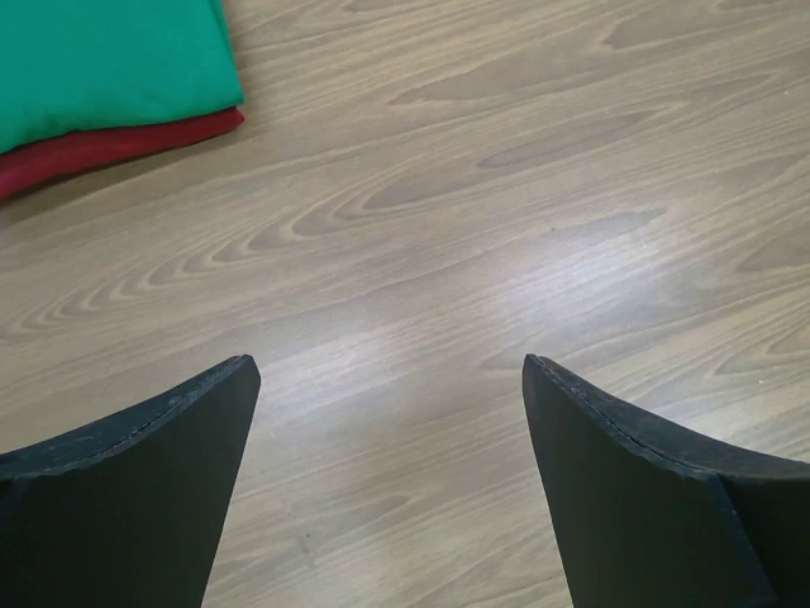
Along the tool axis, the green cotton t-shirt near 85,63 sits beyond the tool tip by 24.1 centimetres.
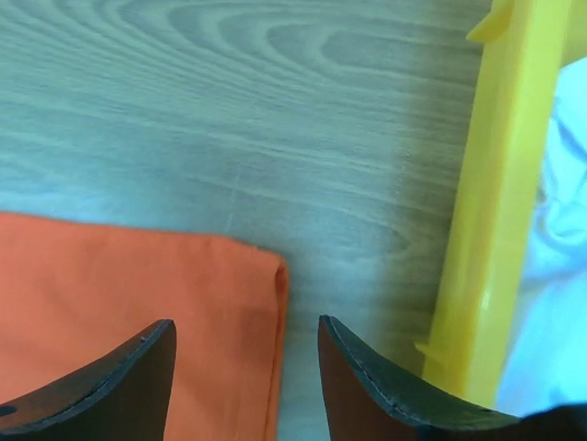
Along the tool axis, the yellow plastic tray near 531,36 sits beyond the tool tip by 5.0 centimetres.
